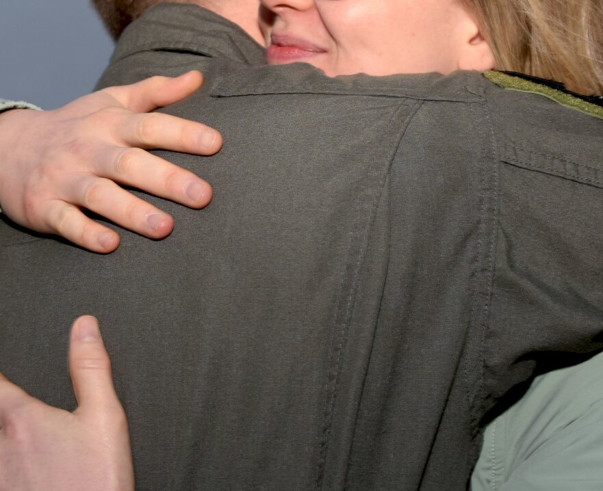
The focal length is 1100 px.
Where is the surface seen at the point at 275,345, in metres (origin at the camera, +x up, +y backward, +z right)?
(-0.10, -1.16, -0.03)

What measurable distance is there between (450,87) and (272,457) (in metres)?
0.46

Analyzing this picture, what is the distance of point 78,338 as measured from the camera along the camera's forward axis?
123 centimetres

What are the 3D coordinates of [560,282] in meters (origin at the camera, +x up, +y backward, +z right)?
(-0.04, -1.17, 0.27)

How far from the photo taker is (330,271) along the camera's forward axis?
1151mm

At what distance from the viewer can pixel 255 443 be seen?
117 centimetres

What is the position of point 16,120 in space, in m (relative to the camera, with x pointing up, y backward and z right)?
(0.20, -1.70, -0.45)

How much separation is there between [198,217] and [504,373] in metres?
0.37

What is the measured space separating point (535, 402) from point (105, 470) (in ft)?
1.64

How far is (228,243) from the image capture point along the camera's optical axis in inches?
46.2

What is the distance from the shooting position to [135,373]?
1.23 metres

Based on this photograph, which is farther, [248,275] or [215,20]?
[215,20]

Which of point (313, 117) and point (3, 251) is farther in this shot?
point (3, 251)

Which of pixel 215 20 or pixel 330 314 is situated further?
pixel 215 20

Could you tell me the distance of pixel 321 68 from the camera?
5.58 ft

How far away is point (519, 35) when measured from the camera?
162cm

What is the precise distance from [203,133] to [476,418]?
17.4 inches

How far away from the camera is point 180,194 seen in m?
1.20

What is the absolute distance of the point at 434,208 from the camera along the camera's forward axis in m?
1.16

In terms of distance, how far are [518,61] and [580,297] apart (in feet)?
1.92

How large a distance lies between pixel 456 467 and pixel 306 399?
0.22 m
